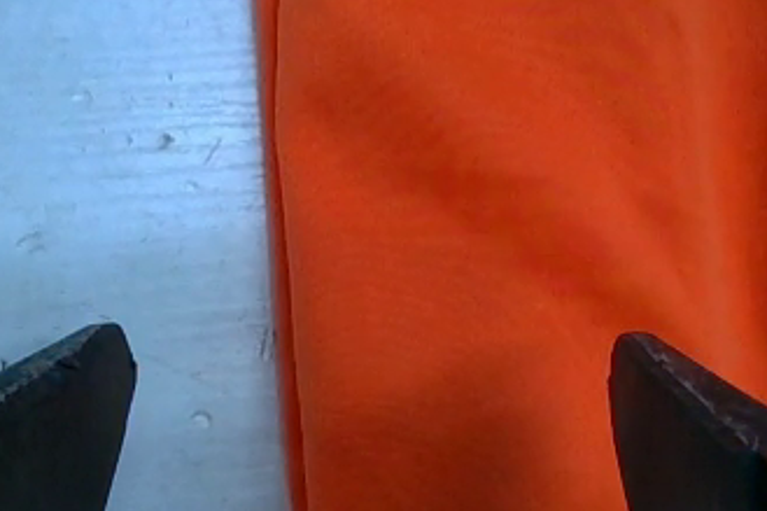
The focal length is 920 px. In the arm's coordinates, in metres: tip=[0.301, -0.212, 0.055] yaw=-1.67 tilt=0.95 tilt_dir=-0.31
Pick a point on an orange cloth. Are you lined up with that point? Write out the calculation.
Orange cloth: at (712, 17)
Where the gripper would land, going straight down: (330, 341)
Offset right in the picture: about 0.080 m
Offset up in the picture: about 0.067 m
Picture right, in the arm's axes = (cos(yaw), sin(yaw)) = (cos(-1.67), sin(-1.67)) = (-0.099, -0.995)
Picture up, in the arm's axes = (-sin(yaw), cos(yaw)) = (0.995, -0.099)
Move = offset right * picture right + offset up * picture up = 0.080 * (-0.099, -0.995) + 0.067 * (0.995, -0.099) = (0.059, -0.086) m
New position = tip + move = (0.301, -0.212) + (0.059, -0.086) = (0.360, -0.298) m
Distance to move = sqrt(0.059^2 + (-0.086)^2) = 0.104 m
Lined up (within 0.02 m)? 0.104 >= 0.02, so no
